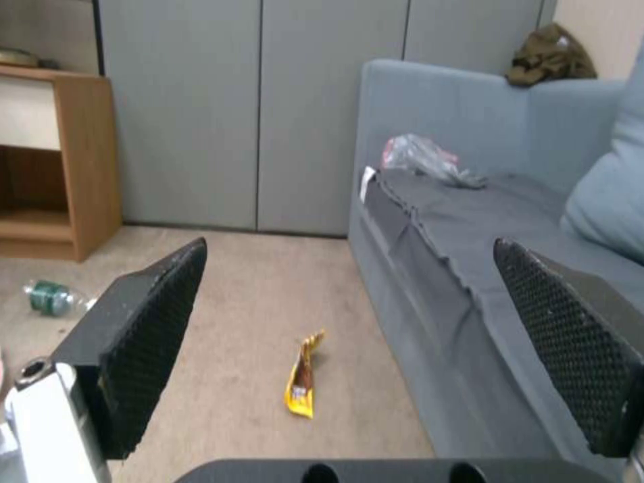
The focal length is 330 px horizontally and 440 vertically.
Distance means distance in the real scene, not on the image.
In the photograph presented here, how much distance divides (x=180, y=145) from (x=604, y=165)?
1416mm

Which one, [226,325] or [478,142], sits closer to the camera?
[226,325]

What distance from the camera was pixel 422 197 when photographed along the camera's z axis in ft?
2.648

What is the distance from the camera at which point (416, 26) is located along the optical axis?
1.316 m

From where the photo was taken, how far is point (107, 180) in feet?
4.082

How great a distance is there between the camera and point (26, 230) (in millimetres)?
1146

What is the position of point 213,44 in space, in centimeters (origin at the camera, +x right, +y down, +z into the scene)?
(-42.8, -58.2, 126.8)

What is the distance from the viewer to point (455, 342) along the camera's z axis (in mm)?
495

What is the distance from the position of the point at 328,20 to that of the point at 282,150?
43.4 centimetres

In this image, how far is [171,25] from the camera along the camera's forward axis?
123.2 cm

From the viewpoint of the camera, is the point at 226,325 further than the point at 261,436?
Yes

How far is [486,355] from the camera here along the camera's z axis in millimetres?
418

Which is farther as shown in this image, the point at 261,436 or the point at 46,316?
the point at 46,316

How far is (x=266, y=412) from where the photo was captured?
68.4 cm

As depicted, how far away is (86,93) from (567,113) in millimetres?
1650

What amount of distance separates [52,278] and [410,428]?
1.148 m

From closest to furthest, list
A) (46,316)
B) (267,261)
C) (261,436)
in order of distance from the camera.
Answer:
(261,436), (46,316), (267,261)

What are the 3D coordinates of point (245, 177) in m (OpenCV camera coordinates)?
(-0.341, -0.214, 1.441)

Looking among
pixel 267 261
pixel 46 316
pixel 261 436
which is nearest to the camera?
pixel 261 436

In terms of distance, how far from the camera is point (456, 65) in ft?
4.502

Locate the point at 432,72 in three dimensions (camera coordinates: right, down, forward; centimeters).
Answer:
(41.7, -48.2, 122.5)

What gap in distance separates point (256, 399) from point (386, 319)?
37.3 cm

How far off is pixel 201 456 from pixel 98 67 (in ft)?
4.028
